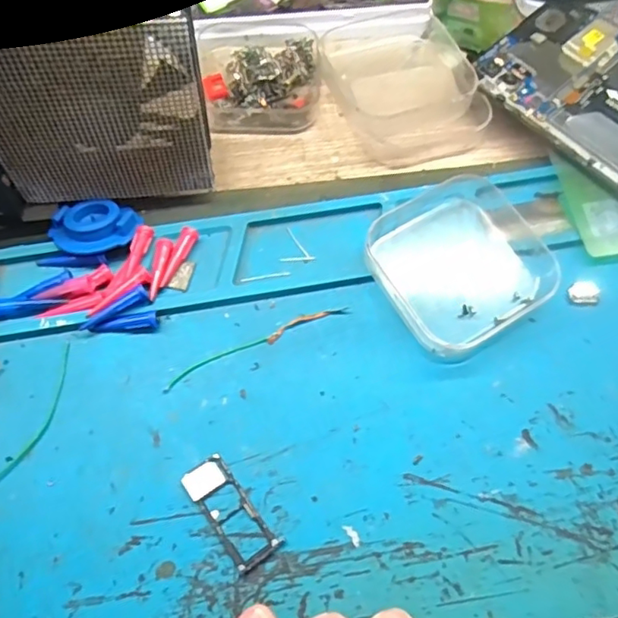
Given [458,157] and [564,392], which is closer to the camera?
[564,392]

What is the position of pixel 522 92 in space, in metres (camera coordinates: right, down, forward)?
(0.098, -0.099, 0.256)

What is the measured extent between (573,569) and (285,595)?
0.095 meters

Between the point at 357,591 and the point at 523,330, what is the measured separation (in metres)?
0.117

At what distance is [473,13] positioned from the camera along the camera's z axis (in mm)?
310

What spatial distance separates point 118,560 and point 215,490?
3.7 cm

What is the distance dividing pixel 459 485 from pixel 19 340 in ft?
0.568

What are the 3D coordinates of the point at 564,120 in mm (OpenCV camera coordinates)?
(113, -84, 249)

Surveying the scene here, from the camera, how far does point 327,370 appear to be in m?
0.214

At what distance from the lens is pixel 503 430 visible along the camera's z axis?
20.4 cm

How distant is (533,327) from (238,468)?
0.418ft

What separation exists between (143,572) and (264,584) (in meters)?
0.039

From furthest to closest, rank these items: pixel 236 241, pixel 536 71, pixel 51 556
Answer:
pixel 536 71, pixel 236 241, pixel 51 556

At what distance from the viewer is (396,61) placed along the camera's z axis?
287 millimetres

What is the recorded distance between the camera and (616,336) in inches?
8.75

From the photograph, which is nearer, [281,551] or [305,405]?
[281,551]

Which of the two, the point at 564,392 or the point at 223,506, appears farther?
the point at 564,392

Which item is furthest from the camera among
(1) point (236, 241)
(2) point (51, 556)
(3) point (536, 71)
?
(3) point (536, 71)

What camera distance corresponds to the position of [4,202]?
224mm

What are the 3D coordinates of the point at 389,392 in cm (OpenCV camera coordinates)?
(3.0, 3.1, 21.0)

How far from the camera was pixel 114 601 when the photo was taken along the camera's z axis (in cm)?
17.7

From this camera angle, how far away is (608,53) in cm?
26.6

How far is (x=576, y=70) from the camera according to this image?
26.2cm
